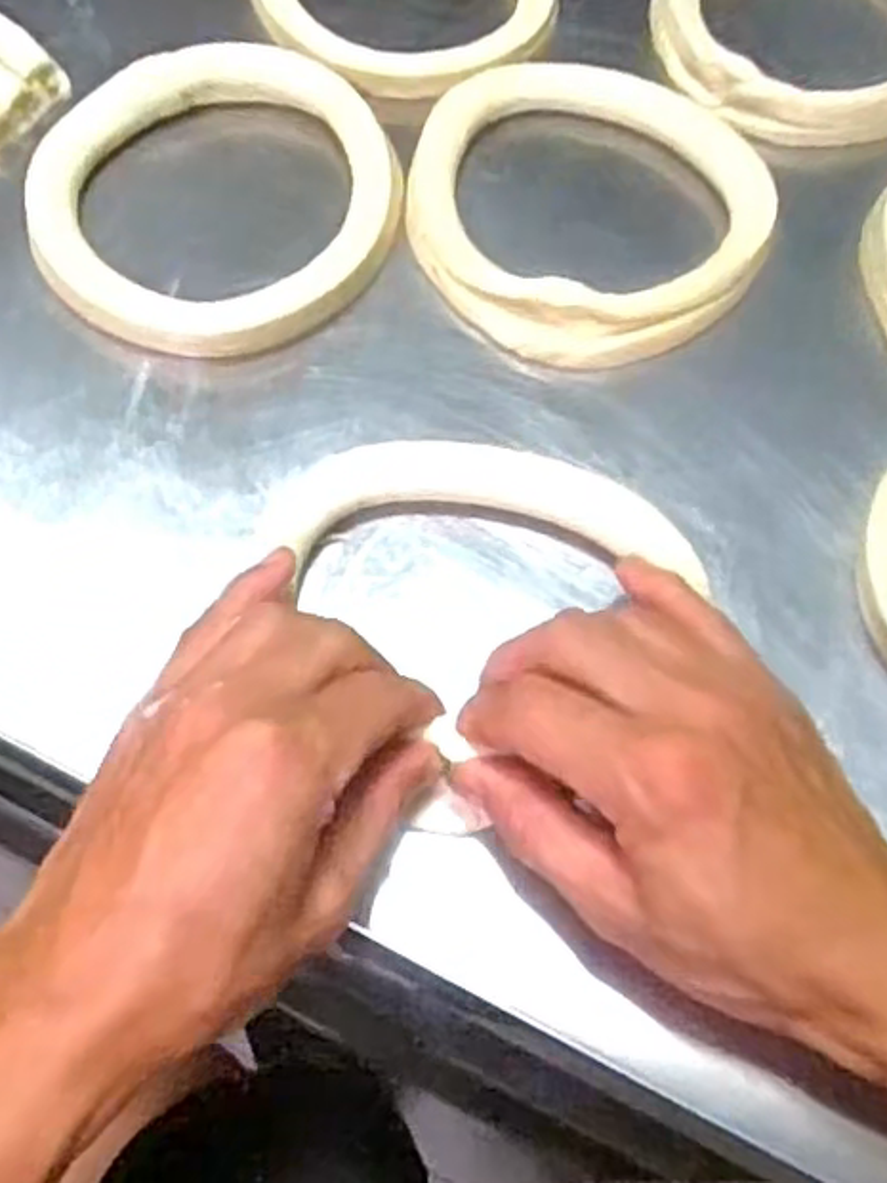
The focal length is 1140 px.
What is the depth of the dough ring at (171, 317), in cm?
46.5
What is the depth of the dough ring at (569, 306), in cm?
46.8
